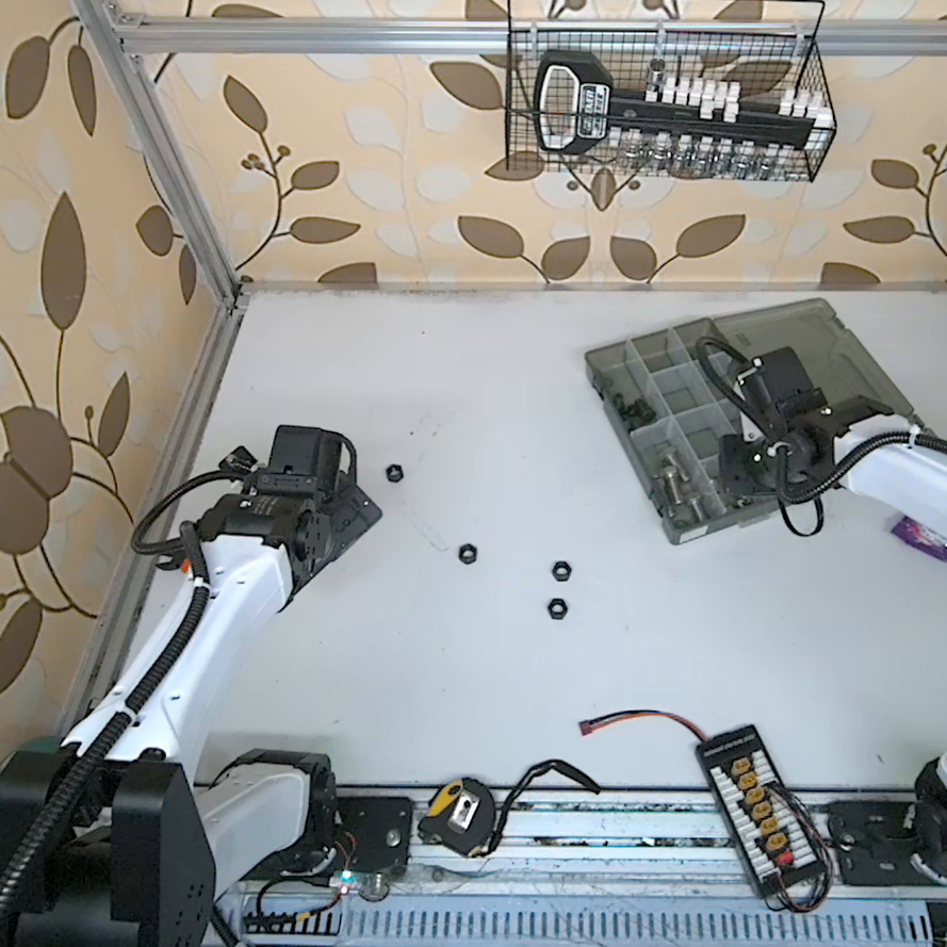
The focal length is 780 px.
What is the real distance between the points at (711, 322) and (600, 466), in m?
0.275
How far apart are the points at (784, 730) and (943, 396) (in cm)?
52.6
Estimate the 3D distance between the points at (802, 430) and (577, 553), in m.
0.363
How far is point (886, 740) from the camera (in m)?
0.817
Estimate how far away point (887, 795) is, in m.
0.785
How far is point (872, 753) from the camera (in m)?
0.809
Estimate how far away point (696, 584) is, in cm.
93.5
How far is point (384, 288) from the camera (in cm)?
125.2
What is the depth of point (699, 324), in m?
1.124
